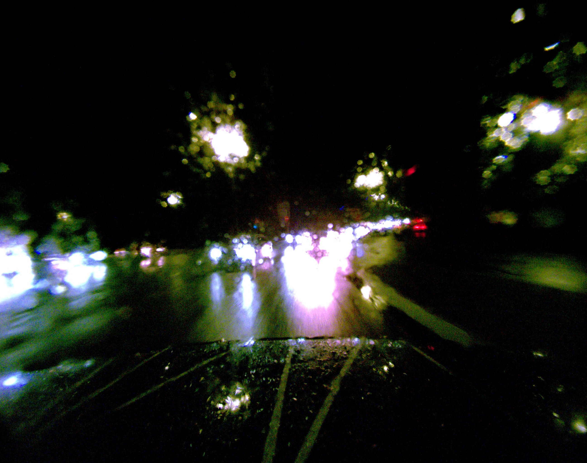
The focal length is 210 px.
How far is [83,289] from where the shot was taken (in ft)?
23.1

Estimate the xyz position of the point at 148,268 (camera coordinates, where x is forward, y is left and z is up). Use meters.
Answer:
(11.72, 8.32, -1.98)

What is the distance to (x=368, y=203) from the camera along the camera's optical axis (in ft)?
87.8

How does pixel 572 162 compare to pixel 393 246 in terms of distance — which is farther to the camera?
pixel 572 162

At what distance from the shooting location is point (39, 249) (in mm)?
55107

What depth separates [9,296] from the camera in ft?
21.6

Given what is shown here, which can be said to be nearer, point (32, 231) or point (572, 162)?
point (572, 162)

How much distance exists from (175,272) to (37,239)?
199ft

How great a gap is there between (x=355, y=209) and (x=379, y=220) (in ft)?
38.5

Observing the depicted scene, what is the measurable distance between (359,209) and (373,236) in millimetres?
5327

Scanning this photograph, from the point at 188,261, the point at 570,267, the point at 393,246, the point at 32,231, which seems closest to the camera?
the point at 570,267

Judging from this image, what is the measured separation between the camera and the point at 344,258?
38.2 feet

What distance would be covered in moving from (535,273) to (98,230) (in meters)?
66.4

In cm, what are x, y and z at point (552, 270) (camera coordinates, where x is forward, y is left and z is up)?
(665, -831, -119)

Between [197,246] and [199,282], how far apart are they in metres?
31.7

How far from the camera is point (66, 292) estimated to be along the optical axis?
666 centimetres

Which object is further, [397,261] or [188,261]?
[188,261]

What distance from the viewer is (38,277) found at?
10865mm

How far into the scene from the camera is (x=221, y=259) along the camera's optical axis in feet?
29.5

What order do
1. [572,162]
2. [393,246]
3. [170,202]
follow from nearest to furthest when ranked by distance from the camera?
[393,246], [572,162], [170,202]

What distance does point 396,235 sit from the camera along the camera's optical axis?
6997mm

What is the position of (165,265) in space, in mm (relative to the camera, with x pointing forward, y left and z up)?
(12535, 7840, -1932)

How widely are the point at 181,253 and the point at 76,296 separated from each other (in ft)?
50.7
